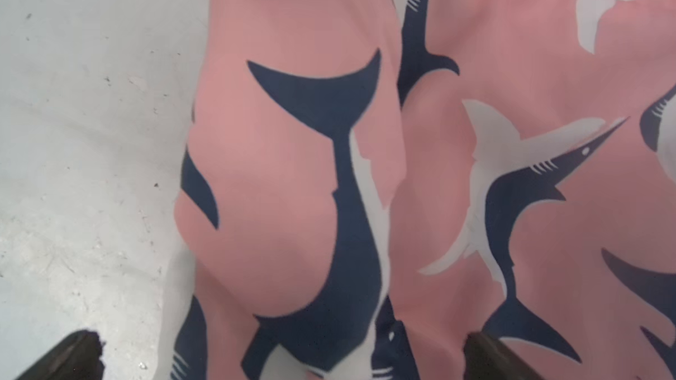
delta to the cloth at (510, 134) (gripper frame): Right 116 mm, up 2 mm, forward 115 mm.
